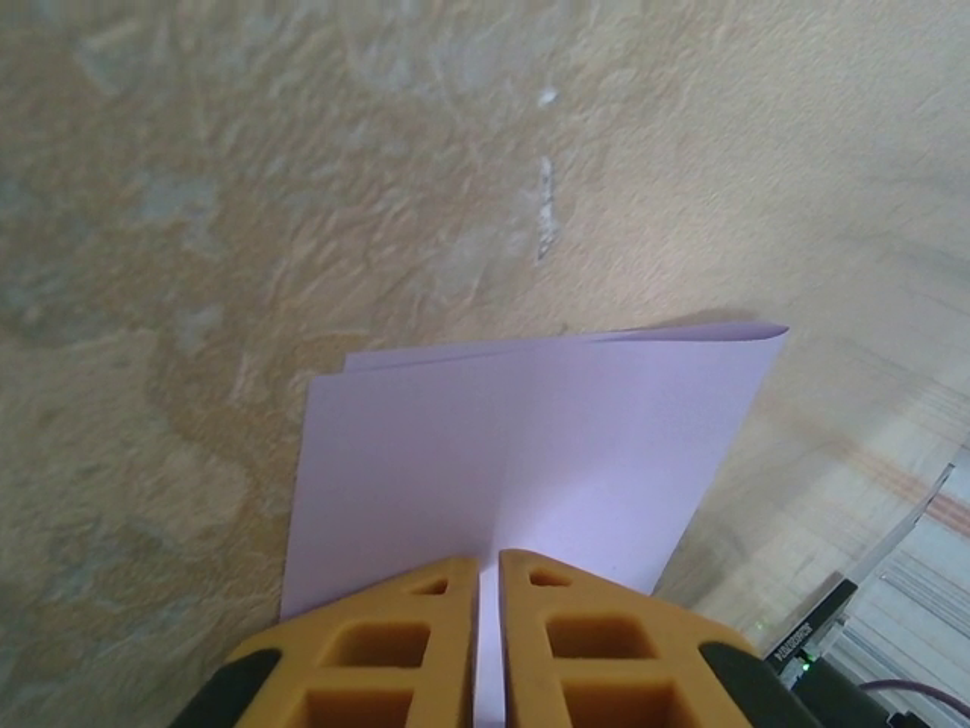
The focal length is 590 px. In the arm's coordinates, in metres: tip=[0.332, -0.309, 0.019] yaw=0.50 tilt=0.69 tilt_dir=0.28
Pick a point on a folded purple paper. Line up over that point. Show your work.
Folded purple paper: pixel (531, 448)
Where the gripper would land: (477, 569)
Gap right in the image ≈ 0.009 m
Gap up in the image ≈ 0.023 m
Image right, in the arm's axes = (cos(yaw), sin(yaw)) = (cos(0.50), sin(0.50)) = (0.878, 0.479)
Image up, in the arm's axes = (-sin(yaw), cos(yaw)) = (-0.479, 0.878)
Move = gap right × image right + gap up × image up = 0.009 × (0.878, 0.479) + 0.023 × (-0.479, 0.878) = (-0.003, 0.025) m
Goal = tip + move = (0.332, -0.309) + (-0.003, 0.025) = (0.329, -0.284) m
Distance to move = √((-0.003)² + 0.025²) = 0.025 m
Lined up before the move (within 0.02 m)? 0.025 ≥ 0.02, so no
